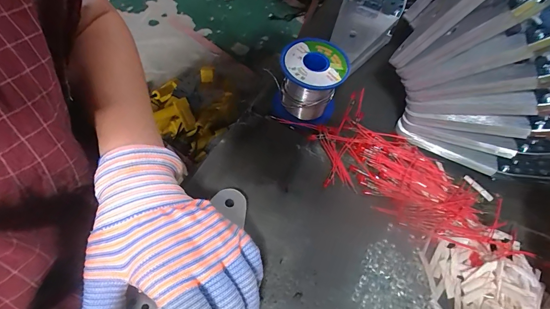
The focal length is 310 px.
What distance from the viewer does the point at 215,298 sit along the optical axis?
0.604 ft

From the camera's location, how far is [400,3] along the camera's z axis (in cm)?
37.8

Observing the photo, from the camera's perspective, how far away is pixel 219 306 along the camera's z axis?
0.183 meters

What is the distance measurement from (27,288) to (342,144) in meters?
0.276

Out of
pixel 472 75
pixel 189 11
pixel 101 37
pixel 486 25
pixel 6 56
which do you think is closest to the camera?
pixel 6 56

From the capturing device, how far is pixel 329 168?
0.298 metres

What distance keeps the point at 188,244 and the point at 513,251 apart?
27.0 centimetres

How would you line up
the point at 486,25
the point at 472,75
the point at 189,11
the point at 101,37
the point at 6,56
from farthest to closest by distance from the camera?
the point at 189,11
the point at 101,37
the point at 472,75
the point at 486,25
the point at 6,56

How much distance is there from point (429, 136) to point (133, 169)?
0.892 ft

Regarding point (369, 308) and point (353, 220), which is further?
point (353, 220)

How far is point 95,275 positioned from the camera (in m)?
0.181

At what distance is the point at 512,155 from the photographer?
279 mm

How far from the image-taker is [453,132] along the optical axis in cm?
29.5

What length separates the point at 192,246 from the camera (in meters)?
0.193

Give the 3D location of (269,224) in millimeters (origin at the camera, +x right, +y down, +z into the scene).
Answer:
(-5, 61, 267)

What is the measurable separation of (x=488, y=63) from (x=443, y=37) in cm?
3.8

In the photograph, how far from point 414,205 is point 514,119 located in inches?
4.20

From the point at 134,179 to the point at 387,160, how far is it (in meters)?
0.230

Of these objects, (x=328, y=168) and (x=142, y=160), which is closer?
(x=142, y=160)

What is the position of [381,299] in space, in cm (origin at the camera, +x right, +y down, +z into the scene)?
(8.3, 11.4, 24.2)

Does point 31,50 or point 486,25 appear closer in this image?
point 31,50

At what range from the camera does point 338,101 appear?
0.416 meters

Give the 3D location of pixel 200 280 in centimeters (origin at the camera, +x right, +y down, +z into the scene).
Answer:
(-4.5, 7.6, 18.4)
